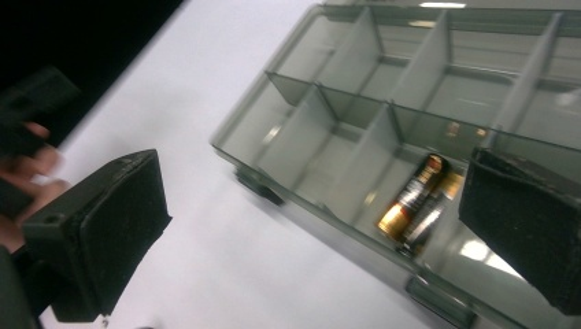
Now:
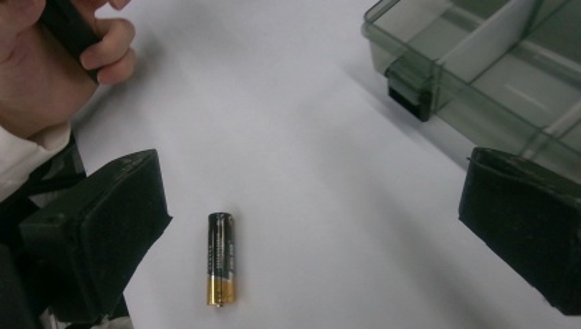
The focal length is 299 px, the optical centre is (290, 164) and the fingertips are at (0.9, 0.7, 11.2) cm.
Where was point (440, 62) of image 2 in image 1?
[258, 170]
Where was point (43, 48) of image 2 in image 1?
out of view
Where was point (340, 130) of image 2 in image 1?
[228, 227]
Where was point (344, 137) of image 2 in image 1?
[231, 232]
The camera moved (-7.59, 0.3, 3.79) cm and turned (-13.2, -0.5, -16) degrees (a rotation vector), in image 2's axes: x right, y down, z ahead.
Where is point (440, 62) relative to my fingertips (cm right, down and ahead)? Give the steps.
Match in image 1: (258, 170)
Lens distortion: small
With the camera's turn undone = (258, 170) rotated by (13.2, 0.5, 16) degrees = (269, 92)
Disparity in x = 269 - 440 = -171 px
Pixels from centre = 269 - 290 = -21 px
Depth = (focal length * move right - pixels from centre * move ahead) / disparity = (299 * (-7.59) - (-21) * 3.79) / (-171) = (-2269.41 - (-79.59)) / (-171) = -2189.82 / (-171) = 12.8 cm
Right of the camera = (x - centre x) * depth / focal length = (440 - 290) * 12.8 / 299 = 6.4 cm
Down from the camera = (y - centre y) * depth / focal length = (62 - 164) * 12.8 / 299 = -4.4 cm
Offset = (right, down, depth) - fingertips = (6.4, -4.4, 12.8) - (0.9, 0.7, 11.2) = (5.5, -5.1, 1.6) cm
Between the fingers? no
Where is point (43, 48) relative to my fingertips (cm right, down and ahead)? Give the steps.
Match in image 1: out of view, so can't triangulate
Depth by eye: about 20.4 cm
Right of the camera: about -17.0 cm
Down from the camera: about -8.0 cm
Offset = (right, down, depth) - fingertips = (-17.0, -8.0, 20.4) - (0.9, 0.7, 11.2) = (-17.9, -8.7, 9.2) cm
Between the fingers? no
